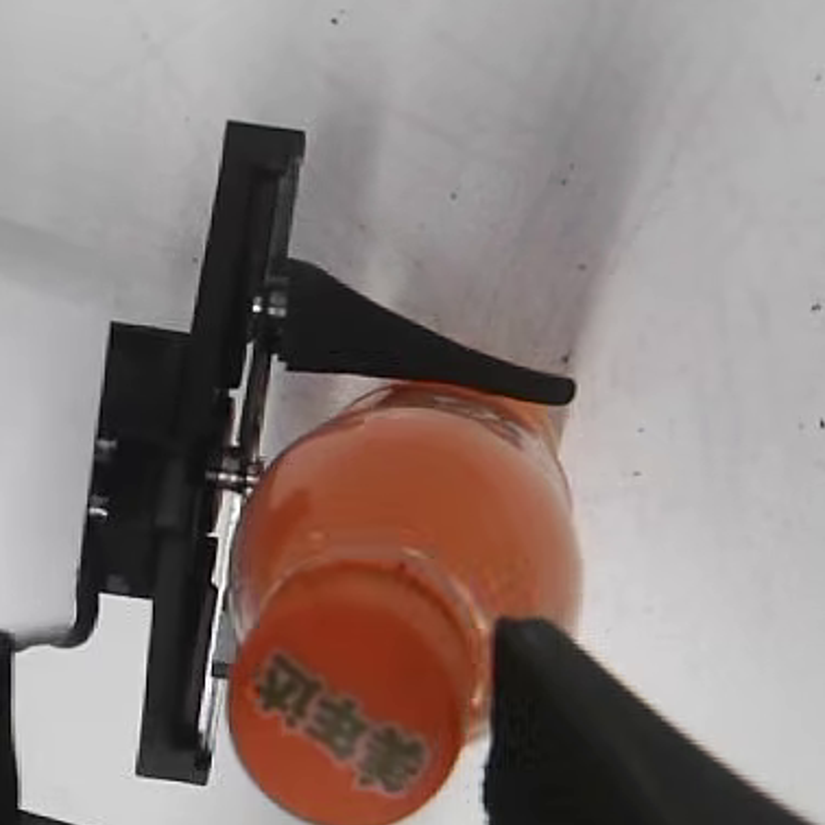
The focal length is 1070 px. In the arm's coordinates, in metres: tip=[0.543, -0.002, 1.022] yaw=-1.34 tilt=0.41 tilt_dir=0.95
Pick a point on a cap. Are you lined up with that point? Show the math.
Cap: pixel (352, 714)
Spot straight below the gripper: (267, 692)
Error right in the image ≈ 0.010 m
Error up in the image ≈ -0.002 m
Image right, in the arm's axes = (cos(yaw), sin(yaw)) = (cos(-1.34), sin(-1.34)) = (0.229, -0.973)
Image up, in the arm's axes = (-sin(yaw), cos(yaw)) = (0.973, 0.229)
Move = error right × image right + error up × image up = 0.010 × (0.229, -0.973) + (-0.002) × (0.973, 0.229) = (0.000, -0.010) m
Target = tip + move = (0.543, -0.002) + (0.000, -0.010) = (0.543, -0.012) m
Length of the move = √(0.000² + (-0.010)²) = 0.010 m
Lined up (within 0.02 m)? 0.010 < 0.02, so yes
